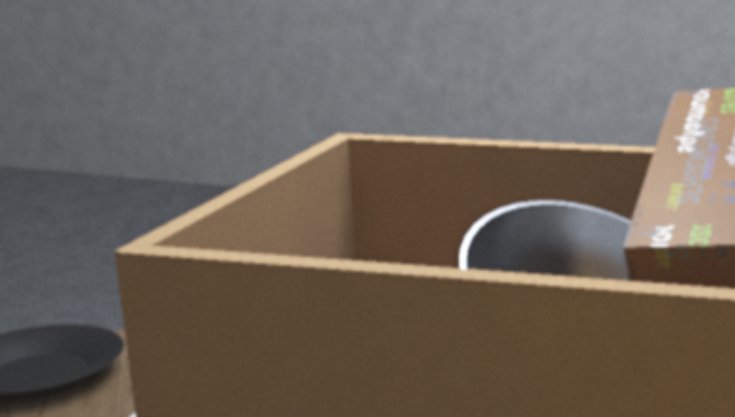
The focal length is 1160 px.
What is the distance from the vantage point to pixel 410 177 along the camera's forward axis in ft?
2.925

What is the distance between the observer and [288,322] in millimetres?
626

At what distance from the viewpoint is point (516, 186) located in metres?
0.861

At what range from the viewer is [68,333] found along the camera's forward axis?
111.1 cm

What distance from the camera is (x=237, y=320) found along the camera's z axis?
0.638 metres

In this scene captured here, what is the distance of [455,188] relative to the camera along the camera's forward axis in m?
0.880

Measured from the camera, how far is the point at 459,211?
0.884 m

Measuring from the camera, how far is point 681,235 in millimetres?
577

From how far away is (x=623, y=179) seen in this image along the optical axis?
0.827 metres
